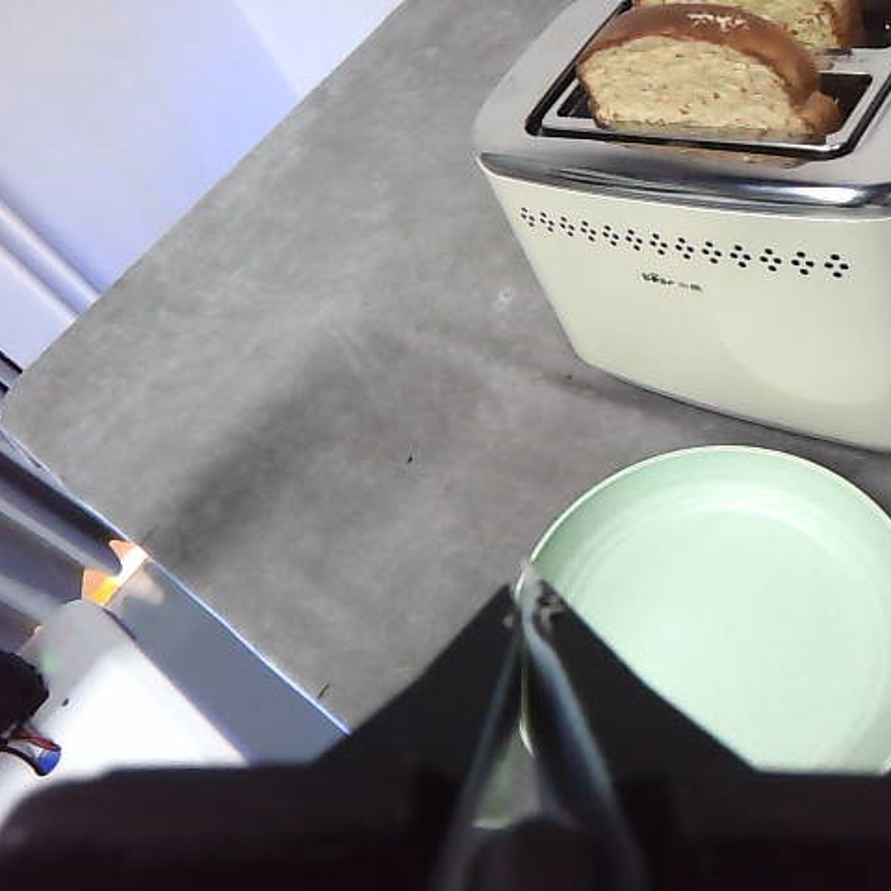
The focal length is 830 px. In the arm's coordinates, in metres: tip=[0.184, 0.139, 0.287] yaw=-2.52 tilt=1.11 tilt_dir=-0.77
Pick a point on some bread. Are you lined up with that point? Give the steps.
Bread: at (695, 69)
Where the gripper would land, going straight down: below the image
Gap right in the image ≈ 0.048 m
Gap up in the image ≈ 0.262 m
Image right, in the arm's axes = (cos(yaw), sin(yaw)) = (cos(-2.52), sin(-2.52)) = (-0.813, -0.582)
Image up, in the arm's axes = (-sin(yaw), cos(yaw)) = (0.582, -0.813)
Move = gap right × image right + gap up × image up = 0.048 × (-0.813, -0.582) + 0.262 × (0.582, -0.813) = (0.113, -0.241) m
Goal = tip + move = (0.184, 0.139) + (0.113, -0.241) = (0.297, -0.102) m
Length of the move = √(0.113² + (-0.241)²) = 0.266 m
Lined up (within 0.02 m)? 0.266 ≥ 0.02, so no
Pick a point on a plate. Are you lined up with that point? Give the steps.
Plate: at (748, 583)
Where the gripper would land, going straight down: below the image
Gap right in the image ≈ 0.027 m
Gap up in the image ≈ 0.153 m
Image right, in the arm's axes = (cos(yaw), sin(yaw)) = (cos(-2.52), sin(-2.52)) = (-0.813, -0.582)
Image up, in the arm's axes = (-sin(yaw), cos(yaw)) = (0.582, -0.813)
Move = gap right × image right + gap up × image up = 0.027 × (-0.813, -0.582) + 0.153 × (0.582, -0.813) = (0.067, -0.140) m
Goal = tip + move = (0.184, 0.139) + (0.067, -0.140) = (0.251, -0.001) m
Length of the move = √(0.067² + (-0.140)²) = 0.155 m
Lined up (within 0.02 m)? 0.155 ≥ 0.02, so no
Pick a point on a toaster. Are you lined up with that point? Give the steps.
Toaster: at (839, 286)
Where the gripper would land, going straight down: below the image
Gap right in the image ≈ 0.088 m
Gap up in the image ≈ 0.203 m
Image right, in the arm's axes = (cos(yaw), sin(yaw)) = (cos(-2.52), sin(-2.52)) = (-0.813, -0.582)
Image up, in the arm's axes = (-sin(yaw), cos(yaw)) = (0.582, -0.813)
Move = gap right × image right + gap up × image up = 0.088 × (-0.813, -0.582) + 0.203 × (0.582, -0.813) = (0.047, -0.216) m
Goal = tip + move = (0.184, 0.139) + (0.047, -0.216) = (0.231, -0.077) m
Length of the move = √(0.047² + (-0.216)²) = 0.221 m
Lined up (within 0.02 m)? 0.221 ≥ 0.02, so no
